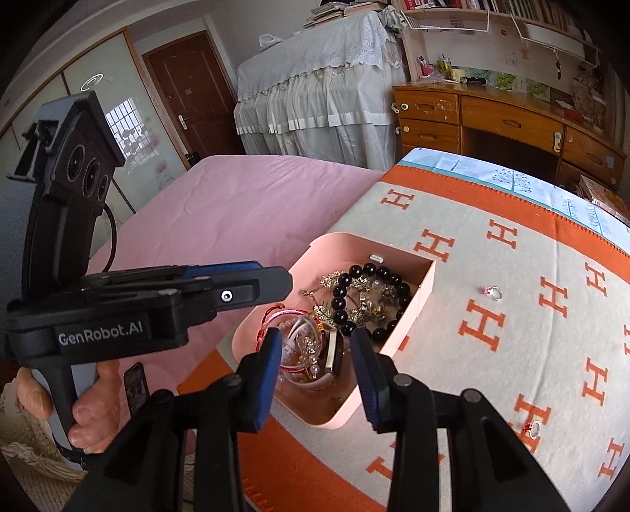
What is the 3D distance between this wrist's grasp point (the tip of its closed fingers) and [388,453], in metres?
0.127

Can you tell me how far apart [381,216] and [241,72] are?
2276 mm

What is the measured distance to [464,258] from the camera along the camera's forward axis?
0.819ft

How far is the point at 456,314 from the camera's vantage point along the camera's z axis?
21.1cm

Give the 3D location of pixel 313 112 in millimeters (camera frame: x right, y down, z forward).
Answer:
(-14, -949, 1215)

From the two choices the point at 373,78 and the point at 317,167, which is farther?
the point at 373,78

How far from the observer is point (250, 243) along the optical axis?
0.618 m

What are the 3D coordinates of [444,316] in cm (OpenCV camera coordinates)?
(12.8, 4.5, 21.4)

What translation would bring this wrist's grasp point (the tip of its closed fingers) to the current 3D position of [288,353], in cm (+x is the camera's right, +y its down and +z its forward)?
(-2.7, 4.0, 8.8)

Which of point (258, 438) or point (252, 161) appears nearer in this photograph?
point (258, 438)

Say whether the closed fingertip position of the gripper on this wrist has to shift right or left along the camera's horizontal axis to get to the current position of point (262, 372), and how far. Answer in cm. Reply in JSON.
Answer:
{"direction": "left", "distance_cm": 2.1}

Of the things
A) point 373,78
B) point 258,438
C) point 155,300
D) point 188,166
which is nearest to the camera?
point 155,300

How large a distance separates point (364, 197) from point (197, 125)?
305.7cm

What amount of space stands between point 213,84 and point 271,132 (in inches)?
71.16

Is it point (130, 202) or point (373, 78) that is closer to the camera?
point (373, 78)

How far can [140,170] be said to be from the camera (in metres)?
1.731

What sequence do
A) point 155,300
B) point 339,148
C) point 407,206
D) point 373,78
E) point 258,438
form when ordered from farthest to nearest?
point 339,148
point 373,78
point 407,206
point 258,438
point 155,300

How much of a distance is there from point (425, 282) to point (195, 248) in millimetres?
703

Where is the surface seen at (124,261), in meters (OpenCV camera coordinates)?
(-0.913, -0.046, 0.881)

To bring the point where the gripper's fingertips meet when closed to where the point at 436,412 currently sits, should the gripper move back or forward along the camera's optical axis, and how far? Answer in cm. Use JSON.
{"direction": "back", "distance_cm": 6.9}

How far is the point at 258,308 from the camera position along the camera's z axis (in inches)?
9.14

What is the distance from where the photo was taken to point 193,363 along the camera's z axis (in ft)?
1.408

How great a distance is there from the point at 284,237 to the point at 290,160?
0.498 metres

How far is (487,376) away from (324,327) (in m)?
0.163

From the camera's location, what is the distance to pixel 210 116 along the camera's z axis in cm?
240.5

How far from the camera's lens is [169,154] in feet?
6.109

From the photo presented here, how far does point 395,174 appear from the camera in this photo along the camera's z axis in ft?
1.344
